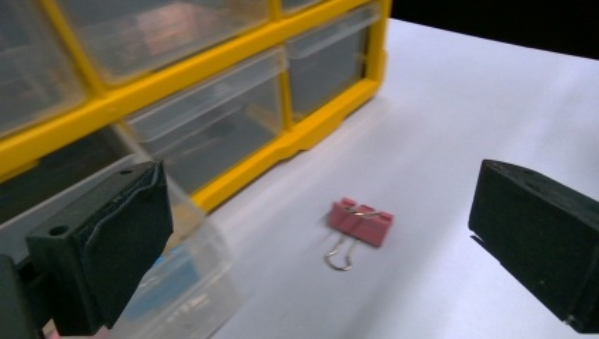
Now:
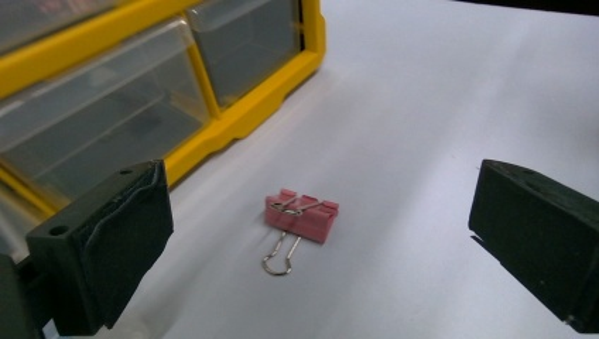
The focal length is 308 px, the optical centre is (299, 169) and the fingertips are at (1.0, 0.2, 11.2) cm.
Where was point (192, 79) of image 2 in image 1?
[276, 96]
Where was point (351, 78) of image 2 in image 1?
[404, 106]
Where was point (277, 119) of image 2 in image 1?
[337, 136]
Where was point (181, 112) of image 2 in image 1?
[256, 122]
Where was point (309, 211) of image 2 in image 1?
[371, 217]
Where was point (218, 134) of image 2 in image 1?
[289, 144]
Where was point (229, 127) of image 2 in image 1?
[299, 139]
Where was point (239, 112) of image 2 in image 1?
[308, 127]
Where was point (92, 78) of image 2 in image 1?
[215, 90]
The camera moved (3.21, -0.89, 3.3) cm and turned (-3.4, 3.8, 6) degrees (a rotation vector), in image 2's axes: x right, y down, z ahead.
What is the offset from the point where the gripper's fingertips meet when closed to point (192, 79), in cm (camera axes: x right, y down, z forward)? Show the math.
Same point in image 1: (276, 96)
Lens distortion: small
With the camera's turn undone = (276, 96) rotated by (3.4, -3.8, -6) degrees = (246, 80)
Shift in x = 246 − 192 = 54 px
Pixels from centre = 246 − 299 = -53 px
Depth = (focal length × move right − pixels from centre × move ahead) ÷ shift = (308 × 3.21 − (-53) × 3.3) ÷ 54 = (988.68 − (-174.9)) ÷ 54 = 1163.58 ÷ 54 = 21.5 cm
Right of the camera = (x − centre x) × depth ÷ focal length = (192 − 299) × 21.5 ÷ 308 = -7.5 cm
Down from the camera = (y − centre y) × depth ÷ focal length = (79 − 169) × 21.5 ÷ 308 = -6.3 cm
From the fingertips = (right, down, depth) − fingertips = (-7.5, -6.3, 21.5) − (1.0, 0.2, 11.2) = (-8.5, -6.5, 10.3) cm
If I closed now, would that point be between the fingertips? no
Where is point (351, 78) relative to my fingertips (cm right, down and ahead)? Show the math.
Same point in image 1: (404, 106)
Lens distortion: small
With the camera's turn undone = (404, 106) rotated by (3.4, -3.8, -6) degrees = (375, 79)
Shift in x = 375 − 351 = 24 px
Pixels from centre = 375 − 299 = 76 px
Depth = (focal length × move right − pixels from centre × move ahead) ÷ shift = (308 × 3.21 − 76 × 3.3) ÷ 24 = (988.68 − 250.8) ÷ 24 = 737.88 ÷ 24 = 30.7 cm
Right of the camera = (x − centre x) × depth ÷ focal length = (351 − 299) × 30.7 ÷ 308 = 5.2 cm
Down from the camera = (y − centre y) × depth ÷ focal length = (78 − 169) × 30.7 ÷ 308 = -9.1 cm
From the fingertips = (right, down, depth) − fingertips = (5.2, -9.1, 30.7) − (1.0, 0.2, 11.2) = (4.2, -9.3, 19.5) cm
If I closed now, would that point be between the fingertips? no
